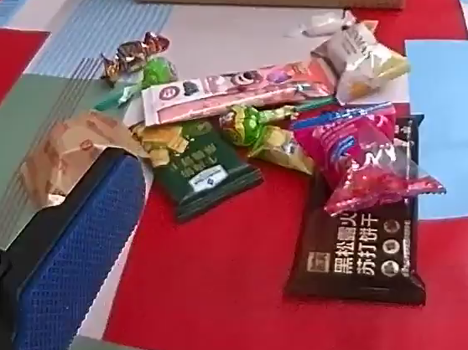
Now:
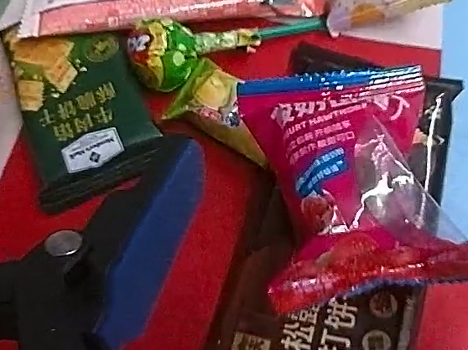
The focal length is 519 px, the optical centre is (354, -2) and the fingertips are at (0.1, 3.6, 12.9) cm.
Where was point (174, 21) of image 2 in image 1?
[245, 104]
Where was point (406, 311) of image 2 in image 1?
[405, 229]
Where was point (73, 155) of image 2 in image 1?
[196, 182]
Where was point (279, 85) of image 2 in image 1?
[311, 121]
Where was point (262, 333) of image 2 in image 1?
[324, 250]
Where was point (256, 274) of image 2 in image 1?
[314, 221]
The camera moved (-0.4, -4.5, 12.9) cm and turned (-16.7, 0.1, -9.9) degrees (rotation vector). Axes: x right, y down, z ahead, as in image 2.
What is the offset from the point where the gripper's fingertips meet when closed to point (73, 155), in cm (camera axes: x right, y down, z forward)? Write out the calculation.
Same point in image 1: (196, 182)
Lens distortion: large, but it mostly cancels out here
Corrected for the turn = (196, 182) rotated by (16.7, -0.1, 9.9) degrees = (188, -4)
Shift in y = -4 − 155 = -159 px
Pixels from centre = -4 − (-2) = -2 px
Depth = (focal length × move down − pixels from centre × move ahead) ÷ shift = (519 × (-4.5) − (-2) × 12.9) ÷ (-159) = (-2335.5 − (-25.8)) ÷ (-159) = -2309.7 ÷ (-159) = 14.5 cm
Right of the camera ≈ -9.1 cm
Down from the camera ≈ 5.1 cm
From the fingertips = (right, down, depth) − fingertips = (-9.1, 5.1, 14.5) − (0.1, 3.6, 12.9) = (-9.2, 1.5, 1.6) cm
Is that point where the fingertips would close? no
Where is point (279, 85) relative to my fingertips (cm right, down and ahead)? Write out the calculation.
Same point in image 1: (311, 121)
Lens distortion: small
Corrected for the turn = (311, 121) rotated by (16.7, -0.1, 9.9) degrees = (304, -41)
Shift in y = -41 − 85 = -126 px
Pixels from centre = -41 − (-2) = -39 px
Depth = (focal length × move down − pixels from centre × move ahead) ÷ shift = (519 × (-4.5) − (-39) × 12.9) ÷ (-126) = (-2335.5 − (-503.1)) ÷ (-126) = -1832.4 ÷ (-126) = 14.5 cm
Right of the camera = (x − centre x) × depth ÷ focal length = (279 − 354) × 14.5 ÷ 519 = -2.1 cm
Down from the camera = (y − centre y) × depth ÷ focal length = (85 − (-2)) × 14.5 ÷ 519 = 2.4 cm
From the fingertips = (right, down, depth) − fingertips = (-2.1, 2.4, 14.5) − (0.1, 3.6, 12.9) = (-2.2, -1.2, 1.6) cm
Is that point where the fingertips would close? no
